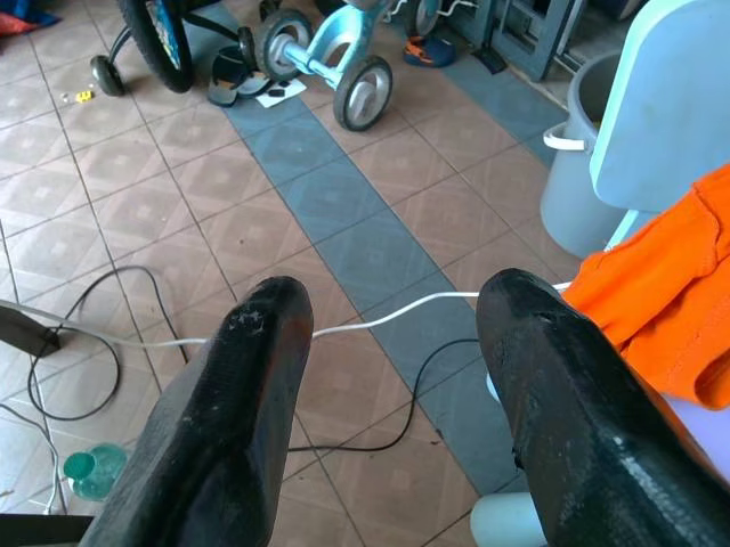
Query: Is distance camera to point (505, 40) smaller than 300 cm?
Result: yes
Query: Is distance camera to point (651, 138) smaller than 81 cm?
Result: yes
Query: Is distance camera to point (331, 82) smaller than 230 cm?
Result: yes
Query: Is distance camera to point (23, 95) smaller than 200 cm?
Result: yes
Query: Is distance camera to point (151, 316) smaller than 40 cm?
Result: no
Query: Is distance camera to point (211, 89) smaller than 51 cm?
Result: no
